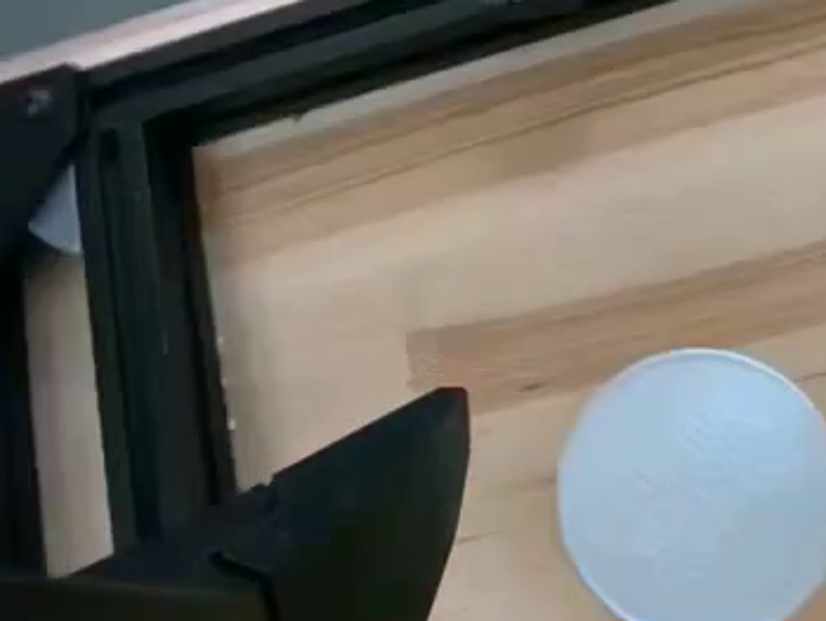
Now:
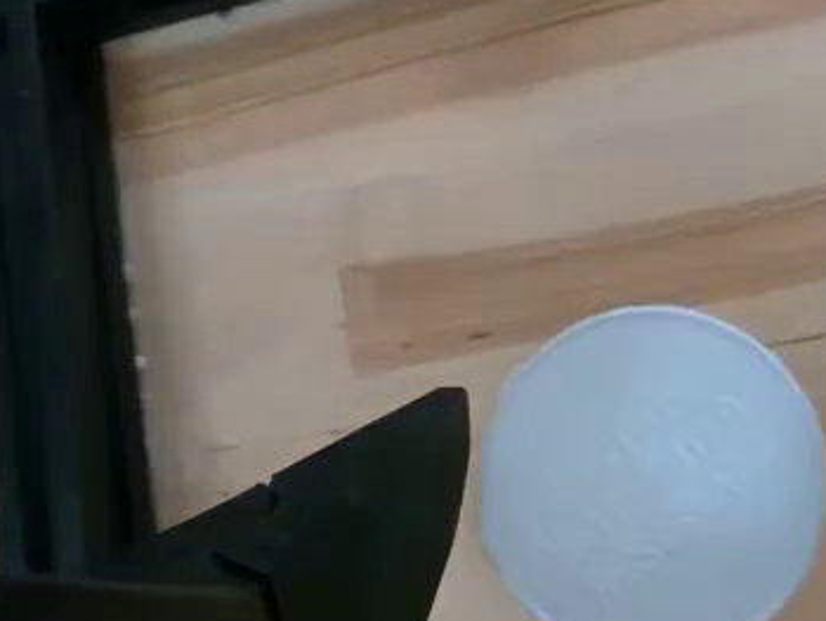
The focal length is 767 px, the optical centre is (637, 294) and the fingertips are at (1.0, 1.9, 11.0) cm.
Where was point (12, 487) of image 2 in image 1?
[130, 534]
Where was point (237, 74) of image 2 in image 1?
[309, 169]
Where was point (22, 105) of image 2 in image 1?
[133, 204]
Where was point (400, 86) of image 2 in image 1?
[449, 172]
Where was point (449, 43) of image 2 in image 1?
[490, 134]
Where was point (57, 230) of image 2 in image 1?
[163, 311]
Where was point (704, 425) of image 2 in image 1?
[739, 439]
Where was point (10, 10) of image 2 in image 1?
[121, 125]
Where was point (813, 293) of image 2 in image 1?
[824, 333]
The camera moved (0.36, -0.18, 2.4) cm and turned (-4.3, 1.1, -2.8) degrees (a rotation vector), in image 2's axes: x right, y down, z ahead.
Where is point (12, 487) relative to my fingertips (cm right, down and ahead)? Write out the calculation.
Same point in image 1: (130, 534)
Lens distortion: small
Without the rotation = (130, 534) rotated by (4.3, -1.1, 2.8) degrees = (109, 450)
Shift in x = 109 - 12 = 97 px
Pixels from centre = 109 - 637 = -528 px
Depth = (focal length * move right - pixels from centre * move ahead) / shift = (767 * 0.36 - (-528) * 2.4) / 97 = (276.12 - (-1267.2)) / 97 = 1543.32 / 97 = 15.9 cm
Right of the camera ~ -13.1 cm
Down from the camera ~ 4.1 cm
From the fingertips = (right, down, depth) - fingertips = (-13.1, 4.1, 15.9) - (1.0, 1.9, 11.0) = (-14.1, 2.2, 4.9) cm
Between the fingers? no
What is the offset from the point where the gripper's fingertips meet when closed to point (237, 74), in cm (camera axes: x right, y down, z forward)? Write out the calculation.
Same point in image 1: (309, 169)
Lens distortion: small
Without the rotation = (309, 169) rotated by (4.3, -1.1, 2.8) degrees = (294, 91)
Shift in x = 294 - 237 = 57 px
Pixels from centre = 294 - 637 = -343 px
Depth = (focal length * move right - pixels from centre * move ahead) / shift = (767 * 0.36 - (-343) * 2.4) / 57 = (276.12 - (-823.2)) / 57 = 1099.32 / 57 = 19.3 cm
Right of the camera = (x - centre x) * depth / focal length = (237 - 637) * 19.3 / 767 = -10.1 cm
Down from the camera = (y - centre y) * depth / focal length = (74 - 294) * 19.3 / 767 = -5.5 cm
From the fingertips = (right, down, depth) - fingertips = (-10.1, -5.5, 19.3) - (1.0, 1.9, 11.0) = (-11.1, -7.4, 8.3) cm
Between the fingers? no
